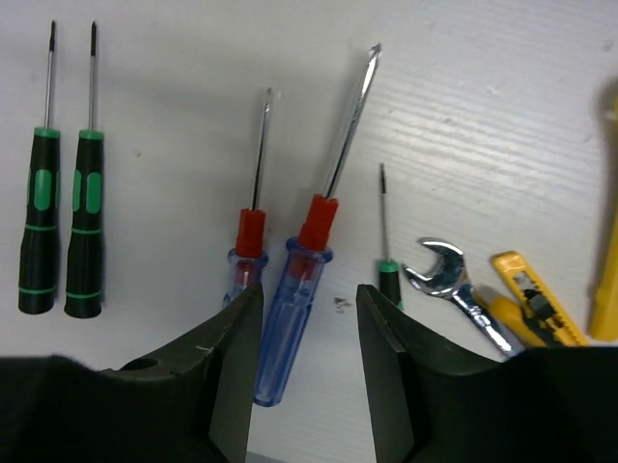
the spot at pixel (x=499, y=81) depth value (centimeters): 16.8
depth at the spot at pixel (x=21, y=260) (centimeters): 19.7
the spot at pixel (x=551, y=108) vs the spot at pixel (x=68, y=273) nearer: spot at pixel (x=551, y=108)
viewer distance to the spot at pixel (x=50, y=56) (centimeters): 17.7
